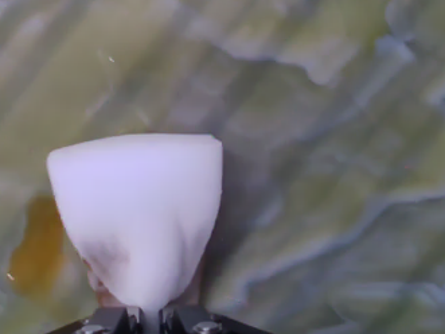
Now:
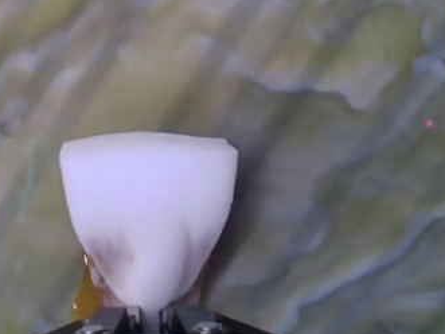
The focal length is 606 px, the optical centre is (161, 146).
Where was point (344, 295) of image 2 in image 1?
[297, 276]
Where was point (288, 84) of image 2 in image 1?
[250, 53]
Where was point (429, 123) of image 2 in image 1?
[389, 105]
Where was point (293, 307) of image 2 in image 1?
[242, 284]
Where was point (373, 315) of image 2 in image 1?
[325, 301]
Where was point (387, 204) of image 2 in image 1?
[344, 184]
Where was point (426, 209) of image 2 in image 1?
[384, 193]
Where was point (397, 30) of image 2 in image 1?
[360, 9]
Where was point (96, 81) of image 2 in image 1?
[61, 32]
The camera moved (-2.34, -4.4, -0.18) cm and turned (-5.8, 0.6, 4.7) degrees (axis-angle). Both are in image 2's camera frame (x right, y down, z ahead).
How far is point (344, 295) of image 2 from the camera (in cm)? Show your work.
Match in image 1: (297, 276)
Lens distortion: small
Corrected for the turn = (297, 276) rotated by (5.8, -0.6, -4.7) degrees = (296, 202)
Disparity in y = 202 − 295 = -93 px
Pixels from centre = 202 − 146 = 56 px
Depth = (focal length × move down − pixels from centre × move ahead) ÷ disparity = (606 × (-4.4) − 56 × (-0.18)) ÷ (-93) = (-2666.4 − (-10.08)) ÷ (-93) = -2656.32 ÷ (-93) = 28.6 cm
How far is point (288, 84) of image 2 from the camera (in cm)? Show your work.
Match in image 1: (250, 53)
Lens distortion: small
Corrected for the turn = (250, 53) rotated by (5.8, -0.6, -4.7) degrees = (235, -18)
Disparity in y = -18 − 84 = -102 px
Pixels from centre = -18 − 146 = -164 px
Depth = (focal length × move down − pixels from centre × move ahead) ÷ disparity = (606 × (-4.4) − (-164) × (-0.18)) ÷ (-102) = (-2666.4 − 29.52) ÷ (-102) = -2695.92 ÷ (-102) = 26.4 cm
